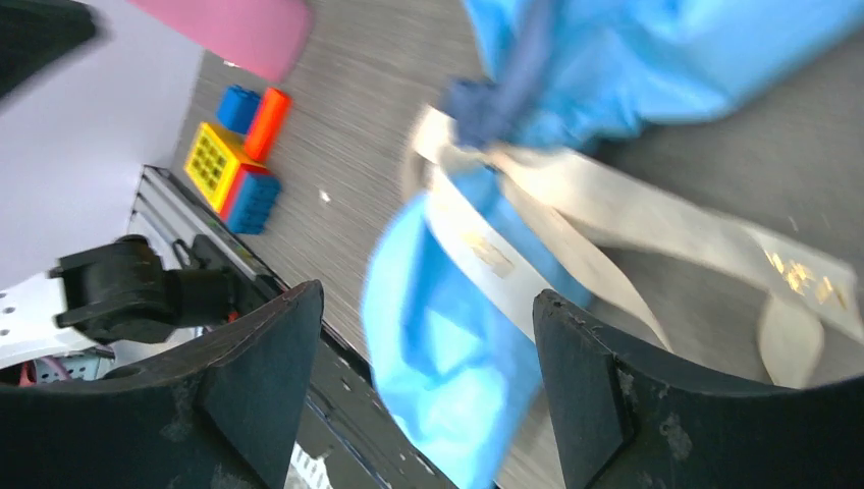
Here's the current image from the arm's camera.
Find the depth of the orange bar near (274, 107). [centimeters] 45.1 centimeters.
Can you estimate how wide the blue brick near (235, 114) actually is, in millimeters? 37 millimeters.
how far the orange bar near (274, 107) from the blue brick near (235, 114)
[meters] 0.046 meters.
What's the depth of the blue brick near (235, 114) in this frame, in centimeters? 46.2 centimeters.
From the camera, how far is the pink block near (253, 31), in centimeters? 41.6 centimeters.
